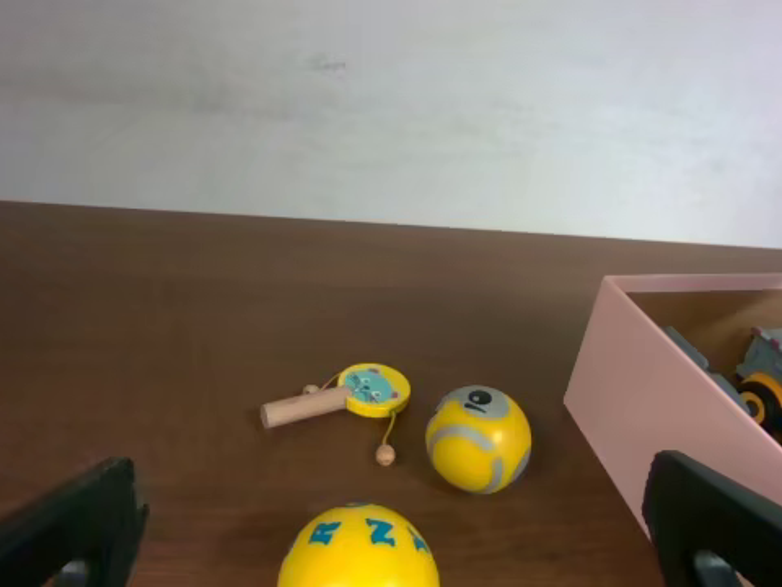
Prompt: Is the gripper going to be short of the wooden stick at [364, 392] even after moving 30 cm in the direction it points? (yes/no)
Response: No

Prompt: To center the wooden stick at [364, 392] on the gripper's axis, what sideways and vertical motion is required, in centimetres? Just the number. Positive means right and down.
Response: [-2.3, 14.0]

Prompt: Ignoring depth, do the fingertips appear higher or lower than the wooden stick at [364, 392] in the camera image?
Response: Lower

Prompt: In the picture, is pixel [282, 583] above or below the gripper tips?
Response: Below

